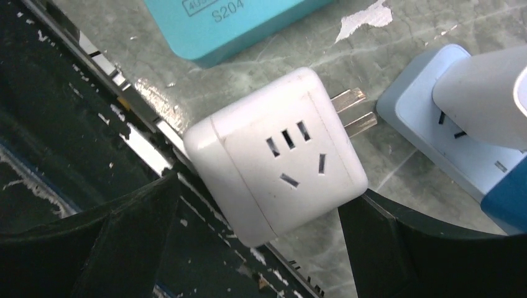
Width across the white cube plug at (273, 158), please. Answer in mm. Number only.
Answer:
56
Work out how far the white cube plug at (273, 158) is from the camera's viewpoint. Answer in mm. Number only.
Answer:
99
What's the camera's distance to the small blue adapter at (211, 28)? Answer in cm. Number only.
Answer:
11.7
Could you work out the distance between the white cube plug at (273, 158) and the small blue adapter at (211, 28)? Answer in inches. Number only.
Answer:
2.5
